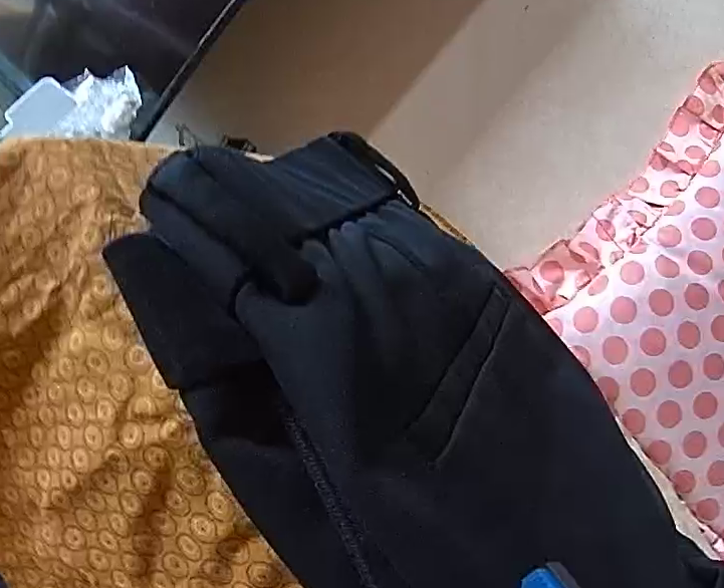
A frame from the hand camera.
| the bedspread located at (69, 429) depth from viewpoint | 20.5 centimetres |
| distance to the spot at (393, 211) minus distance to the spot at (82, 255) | 6.6 centimetres |
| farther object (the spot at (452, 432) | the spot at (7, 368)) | the spot at (7, 368) |
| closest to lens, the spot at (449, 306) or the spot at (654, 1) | the spot at (449, 306) |
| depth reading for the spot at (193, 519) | 19.0 centimetres |
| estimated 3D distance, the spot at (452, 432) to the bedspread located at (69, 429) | 13.8 centimetres |
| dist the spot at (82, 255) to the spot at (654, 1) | 78.1 centimetres |
